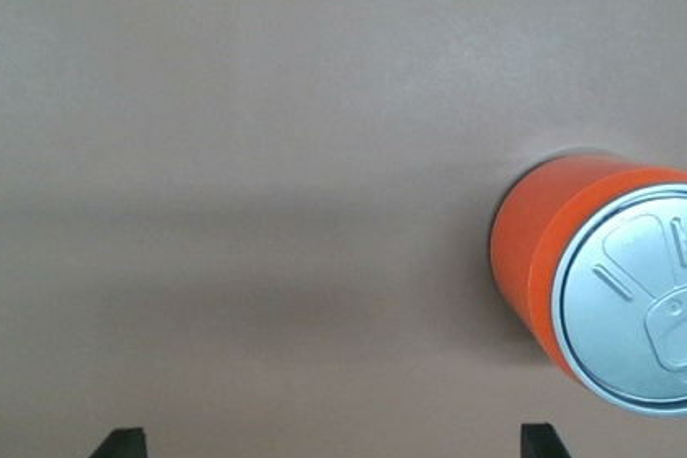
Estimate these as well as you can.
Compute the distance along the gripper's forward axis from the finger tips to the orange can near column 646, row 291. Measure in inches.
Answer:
10.6 in.
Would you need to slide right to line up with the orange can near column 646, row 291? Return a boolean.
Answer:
True
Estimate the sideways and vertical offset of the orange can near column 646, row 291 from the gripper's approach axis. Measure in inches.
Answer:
7.9 in right; 1.3 in down.
